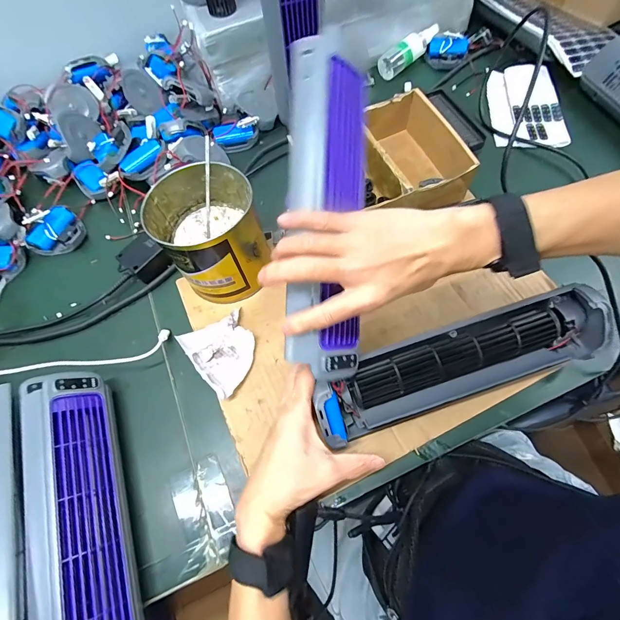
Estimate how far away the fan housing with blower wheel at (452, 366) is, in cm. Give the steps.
Edge pixels: (323, 411), (609, 309)
Real size ~ 32.1 cm
Apparent size = sqrt((609 - 323)**2 + (411 - 309)**2) = 304 px
Focal length ~ 340 px
Depth = focal length * real size / apparent size = 340 * 32.1 / 304 = 35.9 cm
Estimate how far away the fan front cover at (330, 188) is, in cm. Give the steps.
Edge pixels: (326, 30), (324, 382)
Real size ~ 30.8 cm
Apparent size = sqrt((326 - 324)**2 + (382 - 30)**2) = 352 px
Depth = focal length * real size / apparent size = 340 * 30.8 / 352 = 29.8 cm
